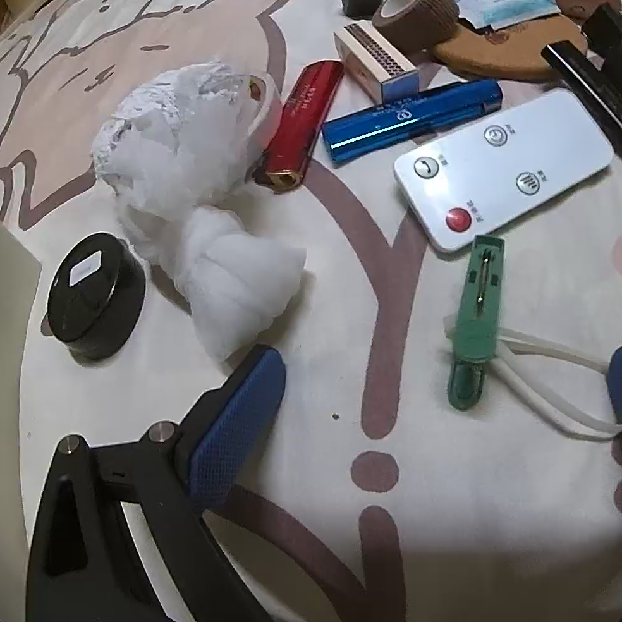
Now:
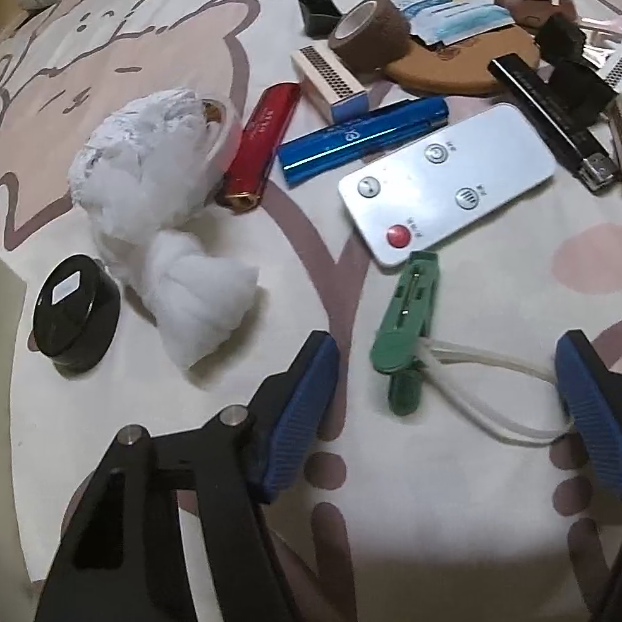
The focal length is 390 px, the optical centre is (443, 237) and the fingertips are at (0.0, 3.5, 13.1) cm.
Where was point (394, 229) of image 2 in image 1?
[453, 212]
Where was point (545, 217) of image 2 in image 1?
[603, 206]
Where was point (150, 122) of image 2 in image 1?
[184, 95]
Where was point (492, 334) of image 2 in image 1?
[553, 326]
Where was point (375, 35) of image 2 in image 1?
[425, 15]
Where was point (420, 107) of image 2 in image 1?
[471, 90]
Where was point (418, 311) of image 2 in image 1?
[494, 299]
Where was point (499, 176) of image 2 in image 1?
[559, 162]
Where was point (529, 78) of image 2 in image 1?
[583, 65]
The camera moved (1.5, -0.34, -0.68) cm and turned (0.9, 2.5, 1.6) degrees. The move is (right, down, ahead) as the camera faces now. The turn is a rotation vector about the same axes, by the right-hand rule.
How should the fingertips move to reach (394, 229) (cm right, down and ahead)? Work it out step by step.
Match in image 1: (453, 212)
Lens distortion: small
Without the rotation = (453, 212) rotated by (-0.9, -2.5, -1.6) degrees = (435, 218)
Parallax in x = 435 − 394 = 41 px
Pixels from centre = 435 − 443 = -8 px
Depth = (focal length × move right − pixels from centre × move ahead) ÷ parallax = (390 × 1.5 − (-8) × (-0.68)) ÷ 41 = (585 − 5.44) ÷ 41 = 579.56 ÷ 41 = 14.1 cm
Right of the camera = (x − centre x) × depth ÷ focal length = (394 − 443) × 14.1 ÷ 390 = -1.8 cm
Down from the camera = (y − centre y) × depth ÷ focal length = (229 − 237) × 14.1 ÷ 390 = -0.3 cm
From the fingertips = (right, down, depth) − fingertips = (-1.8, -0.3, 14.1) − (0.0, 3.5, 13.1) = (-1.8, -3.8, 1.0) cm
Is that point where the fingertips would close? no
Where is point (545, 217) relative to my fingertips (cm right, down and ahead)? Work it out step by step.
Match in image 1: (603, 206)
Lens distortion: too large to triangulate
Estimated depth ≈ 15.0 cm
Right of the camera = (x − centre x) × depth ÷ focal length = (545 − 443) × 15.0 ÷ 390 = 3.9 cm
Down from the camera = (y − centre y) × depth ÷ focal length = (217 − 237) × 15.0 ÷ 390 = -0.8 cm
From the fingertips = (right, down, depth) − fingertips = (3.9, -0.8, 15.0) − (0.0, 3.5, 13.1) = (3.9, -4.3, 1.9) cm
Is that point where the fingertips would close? no
